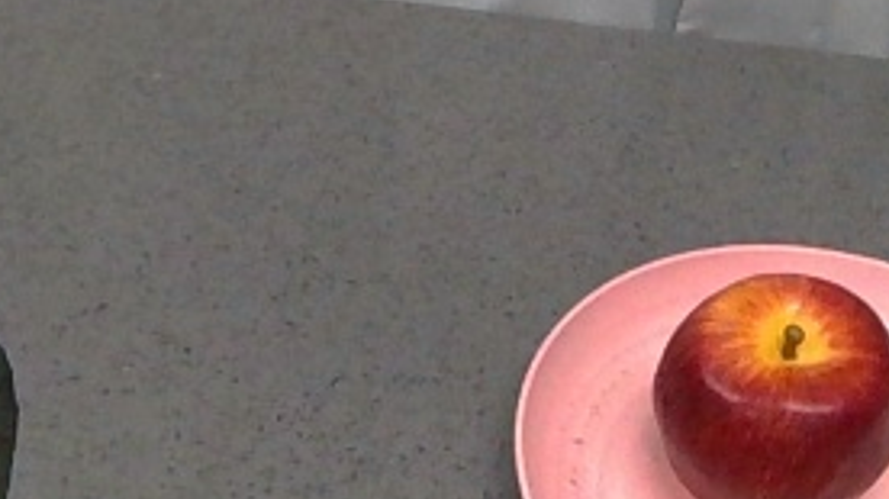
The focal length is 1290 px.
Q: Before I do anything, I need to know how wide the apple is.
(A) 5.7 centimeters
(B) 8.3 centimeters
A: B
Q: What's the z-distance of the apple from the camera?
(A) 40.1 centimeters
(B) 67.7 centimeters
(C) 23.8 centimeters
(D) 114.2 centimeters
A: A
